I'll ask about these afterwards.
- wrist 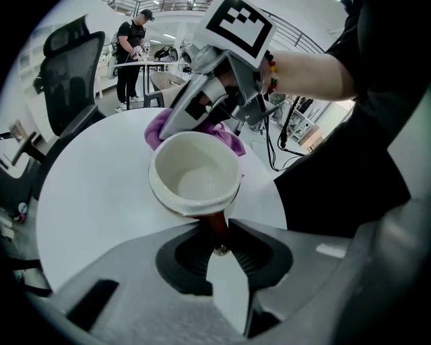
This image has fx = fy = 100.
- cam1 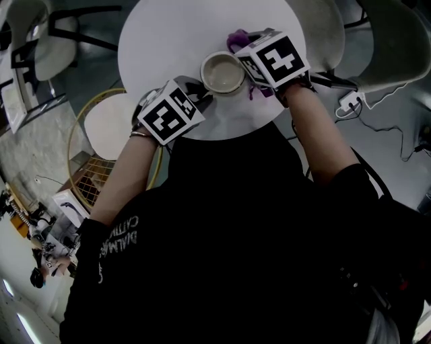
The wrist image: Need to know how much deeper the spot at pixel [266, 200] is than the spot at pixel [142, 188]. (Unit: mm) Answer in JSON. {"value_mm": 59}
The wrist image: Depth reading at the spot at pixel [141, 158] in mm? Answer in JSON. {"value_mm": 155}
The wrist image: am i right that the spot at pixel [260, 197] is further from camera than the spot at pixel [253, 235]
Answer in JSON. {"value": true}
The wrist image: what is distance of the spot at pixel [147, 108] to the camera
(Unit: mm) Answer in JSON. {"value_mm": 232}
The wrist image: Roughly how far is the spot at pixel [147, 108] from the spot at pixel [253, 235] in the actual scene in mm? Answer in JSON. {"value_mm": 361}
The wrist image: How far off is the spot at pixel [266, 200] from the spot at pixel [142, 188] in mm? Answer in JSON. {"value_mm": 222}
